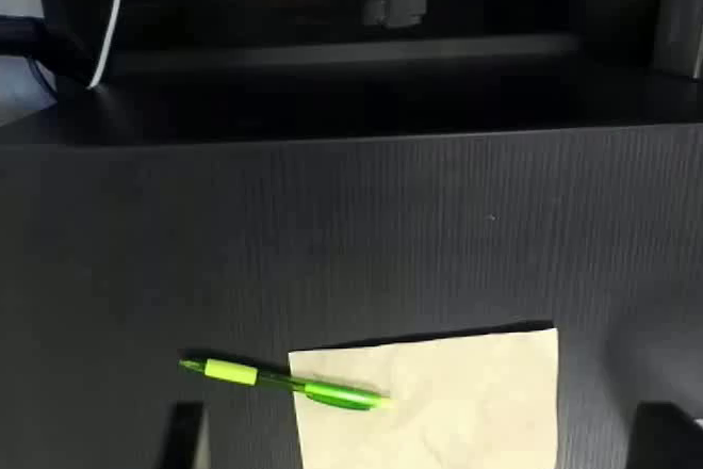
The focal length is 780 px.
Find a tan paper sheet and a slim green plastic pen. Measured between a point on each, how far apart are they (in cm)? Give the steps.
Tan paper sheet: at (462, 429), depth ≈ 50.8 cm
Slim green plastic pen: at (344, 397), depth ≈ 49.6 cm
Difference across the image ≈ 8.1 cm
Depth difference = 50.8 - 49.6 = 1.2 cm
Distance = sqrt(difference across the image^2 + depth difference^2) = sqrt(8.1^2 + 1.2^2) = 8.2 cm
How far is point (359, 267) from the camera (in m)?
0.47
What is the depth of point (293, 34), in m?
1.11
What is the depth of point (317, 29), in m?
1.11
